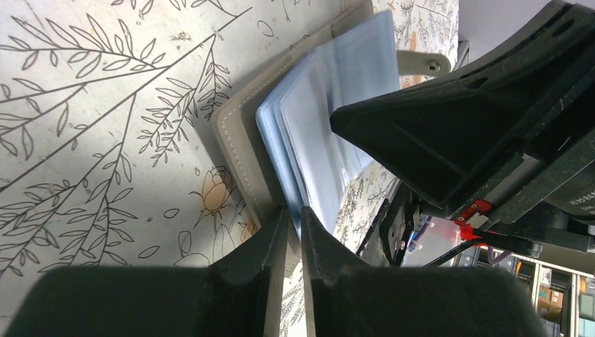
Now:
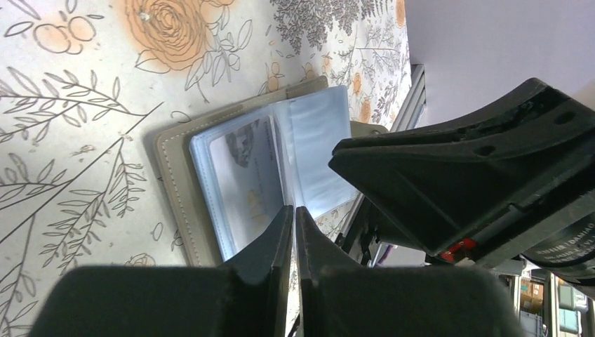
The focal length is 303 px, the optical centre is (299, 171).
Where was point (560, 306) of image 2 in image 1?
[581, 315]
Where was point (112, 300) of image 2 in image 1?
on the gripper
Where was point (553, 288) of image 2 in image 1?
[573, 296]
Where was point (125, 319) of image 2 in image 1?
on the gripper
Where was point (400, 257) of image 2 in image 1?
[436, 236]
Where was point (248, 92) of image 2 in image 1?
[323, 21]
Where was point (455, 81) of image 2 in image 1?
hidden
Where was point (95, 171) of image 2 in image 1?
[189, 63]
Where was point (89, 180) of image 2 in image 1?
[183, 72]
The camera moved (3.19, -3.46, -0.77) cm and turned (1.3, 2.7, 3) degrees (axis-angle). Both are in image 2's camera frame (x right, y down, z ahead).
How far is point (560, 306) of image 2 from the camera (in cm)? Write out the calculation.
In image 1: (581, 315)
Lens distortion: small
With the camera's turn undone = (581, 315) rotated by (-1.3, -2.7, -3) degrees = (565, 303)
Disparity in x = 565 - 560 = 5 px, too small to triangulate
Depth ≈ 320.3 cm
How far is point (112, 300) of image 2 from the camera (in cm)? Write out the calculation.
In image 1: it moves with the camera, so can't triangulate
Depth ≈ 3.1 cm
